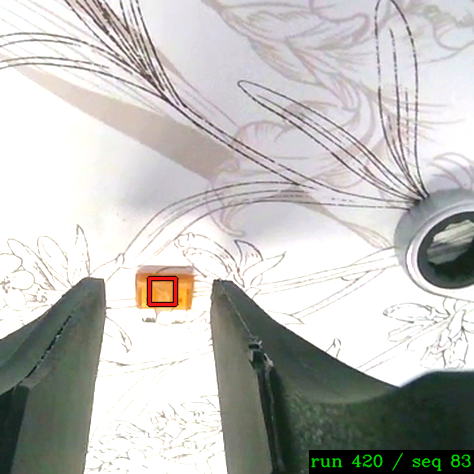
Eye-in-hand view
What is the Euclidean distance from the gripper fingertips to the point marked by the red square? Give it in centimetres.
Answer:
1.7 cm
